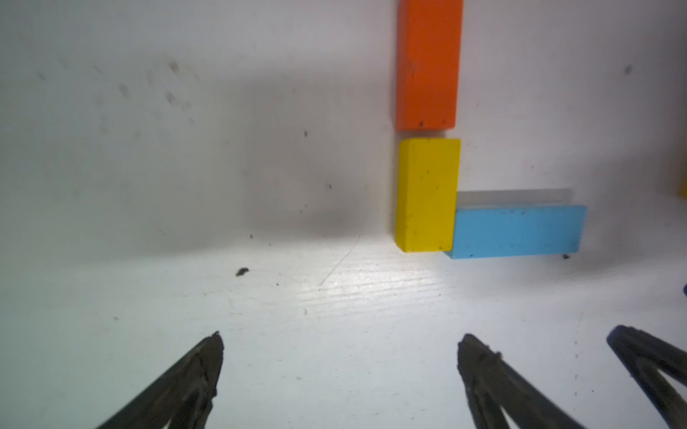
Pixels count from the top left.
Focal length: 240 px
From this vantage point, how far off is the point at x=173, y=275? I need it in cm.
14.2 cm
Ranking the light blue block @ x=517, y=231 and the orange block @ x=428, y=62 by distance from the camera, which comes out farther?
the light blue block
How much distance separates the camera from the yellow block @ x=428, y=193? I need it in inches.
5.3 in
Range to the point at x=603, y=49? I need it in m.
0.143 m
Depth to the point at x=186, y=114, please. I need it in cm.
12.7 cm
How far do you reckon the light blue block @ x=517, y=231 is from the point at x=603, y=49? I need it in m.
0.113 m
